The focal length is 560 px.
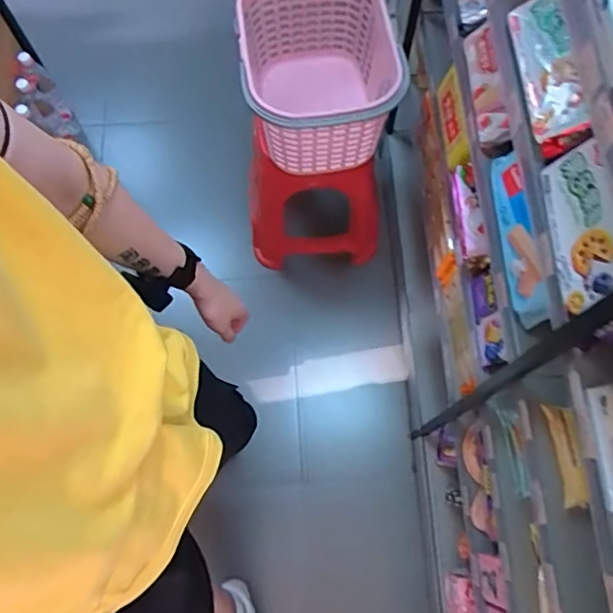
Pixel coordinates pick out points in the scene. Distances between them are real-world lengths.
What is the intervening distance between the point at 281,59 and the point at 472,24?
51.6cm

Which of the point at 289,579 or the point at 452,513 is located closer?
the point at 452,513

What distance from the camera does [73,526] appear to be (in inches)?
14.62

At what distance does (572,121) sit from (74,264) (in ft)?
2.043

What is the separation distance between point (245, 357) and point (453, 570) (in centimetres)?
80.5

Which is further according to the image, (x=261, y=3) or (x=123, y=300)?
(x=261, y=3)

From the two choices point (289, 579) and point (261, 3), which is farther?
point (289, 579)

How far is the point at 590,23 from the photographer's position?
599 mm

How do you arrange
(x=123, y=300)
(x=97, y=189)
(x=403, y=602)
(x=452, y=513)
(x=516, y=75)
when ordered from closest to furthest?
1. (x=123, y=300)
2. (x=97, y=189)
3. (x=516, y=75)
4. (x=452, y=513)
5. (x=403, y=602)

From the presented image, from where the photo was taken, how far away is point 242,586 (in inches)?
54.94

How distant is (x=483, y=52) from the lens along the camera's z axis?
3.204ft

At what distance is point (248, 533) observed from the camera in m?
1.652

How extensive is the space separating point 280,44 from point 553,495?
1.114 m

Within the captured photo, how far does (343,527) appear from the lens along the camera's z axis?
1599 mm

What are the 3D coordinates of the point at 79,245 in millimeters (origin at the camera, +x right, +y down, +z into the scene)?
(-161, -43, 395)

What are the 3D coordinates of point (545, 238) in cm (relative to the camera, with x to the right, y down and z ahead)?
(30.6, -8.7, 72.2)

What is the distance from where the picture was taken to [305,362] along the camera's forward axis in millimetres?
1667

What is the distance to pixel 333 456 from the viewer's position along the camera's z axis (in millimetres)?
1595

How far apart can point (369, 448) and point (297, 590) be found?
469 millimetres

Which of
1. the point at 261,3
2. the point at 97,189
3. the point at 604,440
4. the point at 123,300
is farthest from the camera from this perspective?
the point at 261,3

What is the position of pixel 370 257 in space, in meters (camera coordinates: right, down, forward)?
(0.190, -0.146, 1.679)

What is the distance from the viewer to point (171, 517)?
52.0 centimetres

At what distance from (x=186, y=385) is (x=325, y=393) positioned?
1.067m
